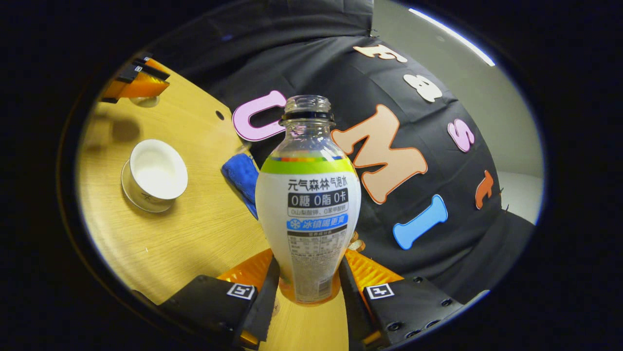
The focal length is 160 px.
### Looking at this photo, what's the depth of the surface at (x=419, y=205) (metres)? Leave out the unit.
0.557

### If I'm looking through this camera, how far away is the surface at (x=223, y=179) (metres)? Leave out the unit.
0.386

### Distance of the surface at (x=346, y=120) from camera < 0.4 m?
No.

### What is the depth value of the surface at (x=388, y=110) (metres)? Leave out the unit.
0.646

